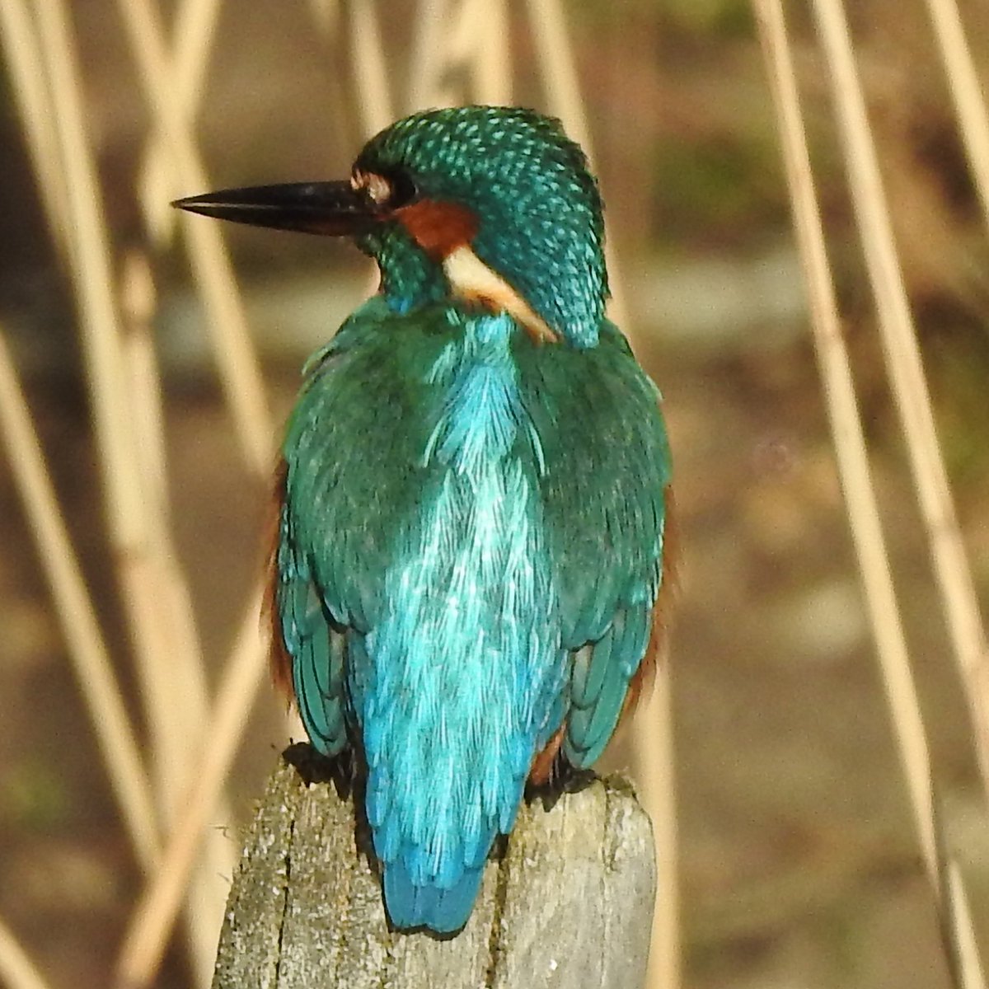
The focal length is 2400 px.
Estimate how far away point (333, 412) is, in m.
0.39
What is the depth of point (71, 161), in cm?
43.0
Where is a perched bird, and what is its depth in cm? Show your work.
Pixel: (466, 491)
Edge pixels: (461, 925), (473, 105)
Apparent size = sqrt((473 - 461)**2 + (925 - 105)**2) = 820 px
Actual size ~ 13.0 cm
Depth = focal length * actual size / apparent size = 2400 * 13.0 / 820 = 38.0 cm
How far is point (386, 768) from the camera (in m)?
0.35
